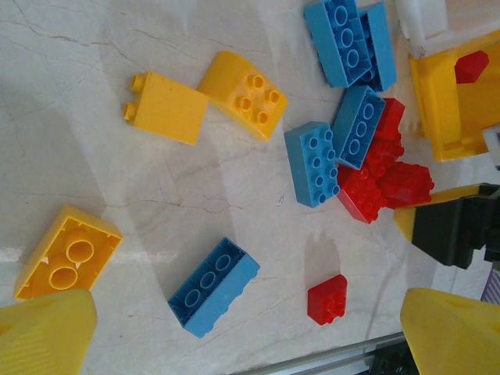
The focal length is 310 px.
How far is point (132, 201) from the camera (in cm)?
19.1
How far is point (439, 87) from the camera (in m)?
0.284
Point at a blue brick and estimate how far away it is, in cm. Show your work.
Pixel: (201, 300)
Opposite edges: (181, 324), (245, 251)
Size in pixels = √((245 - 181)² + (324 - 251)²) = 97 px
Real size ≈ 6.4 cm
Depth = focal length · real size / size in pixels = 310 · 6.4 / 97 = 20.5 cm
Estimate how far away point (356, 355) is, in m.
0.393
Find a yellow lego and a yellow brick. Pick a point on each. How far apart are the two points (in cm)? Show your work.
Yellow lego: pixel (237, 87), depth ≈ 19.0 cm
Yellow brick: pixel (169, 109), depth ≈ 17.4 cm
Offset in the image plane ≈ 4.2 cm
Depth offset = 19.0 - 17.4 = 1.6 cm
Straight-line distance = √(offset in the image plane² + depth offset²) = √(4.2² + 1.6²) = 4.5 cm
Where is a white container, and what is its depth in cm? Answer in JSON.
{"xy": [436, 26], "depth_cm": 24.8}
